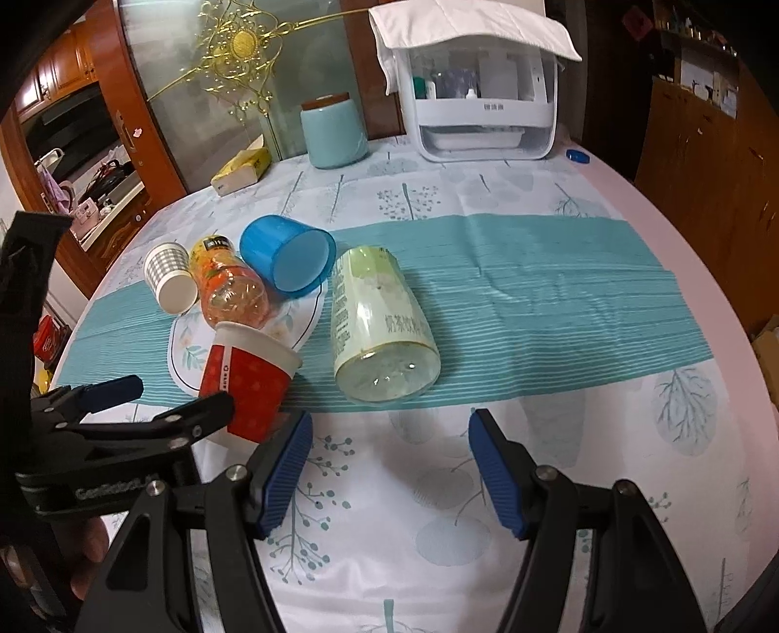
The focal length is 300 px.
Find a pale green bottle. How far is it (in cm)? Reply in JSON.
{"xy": [380, 331], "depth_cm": 16.0}
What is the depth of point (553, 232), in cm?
28.9
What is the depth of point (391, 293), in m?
0.183
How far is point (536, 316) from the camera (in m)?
0.227
